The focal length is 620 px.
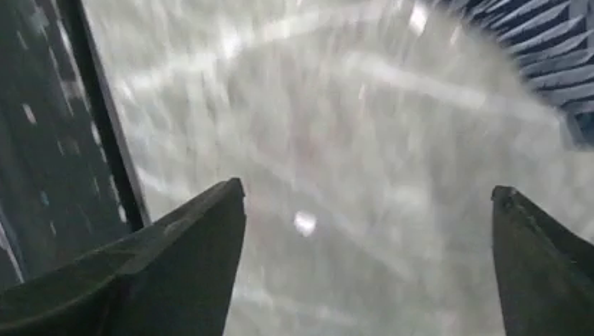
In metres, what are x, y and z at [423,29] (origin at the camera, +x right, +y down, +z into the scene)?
(0.049, -0.054, 0.233)

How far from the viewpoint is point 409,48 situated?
23.8cm

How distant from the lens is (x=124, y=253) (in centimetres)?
10.4

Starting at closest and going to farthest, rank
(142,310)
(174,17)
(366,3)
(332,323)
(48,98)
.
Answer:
(142,310), (366,3), (174,17), (48,98), (332,323)

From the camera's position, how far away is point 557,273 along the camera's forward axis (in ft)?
0.28

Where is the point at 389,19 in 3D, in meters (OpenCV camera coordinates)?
(0.036, -0.057, 0.235)

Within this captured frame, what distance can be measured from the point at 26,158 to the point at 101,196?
1.43 inches

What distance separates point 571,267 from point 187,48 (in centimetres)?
20.2

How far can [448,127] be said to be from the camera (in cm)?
25.0

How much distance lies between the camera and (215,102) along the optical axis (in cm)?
26.8

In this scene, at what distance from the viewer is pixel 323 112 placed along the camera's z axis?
25.9cm

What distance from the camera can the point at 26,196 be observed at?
1.012 feet

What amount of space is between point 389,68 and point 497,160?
0.06 m

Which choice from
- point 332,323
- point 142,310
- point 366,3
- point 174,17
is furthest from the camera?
point 332,323

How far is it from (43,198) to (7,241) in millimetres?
32

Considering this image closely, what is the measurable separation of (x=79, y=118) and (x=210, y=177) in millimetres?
61

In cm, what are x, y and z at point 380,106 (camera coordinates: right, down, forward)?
(3.5, -2.5, 25.2)

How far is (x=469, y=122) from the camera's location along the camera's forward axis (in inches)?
9.71

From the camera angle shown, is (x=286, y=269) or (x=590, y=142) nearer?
(x=590, y=142)

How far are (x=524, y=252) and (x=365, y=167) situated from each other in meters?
0.16

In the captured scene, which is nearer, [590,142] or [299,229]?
[590,142]

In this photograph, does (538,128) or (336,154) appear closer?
(538,128)

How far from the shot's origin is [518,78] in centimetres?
23.3
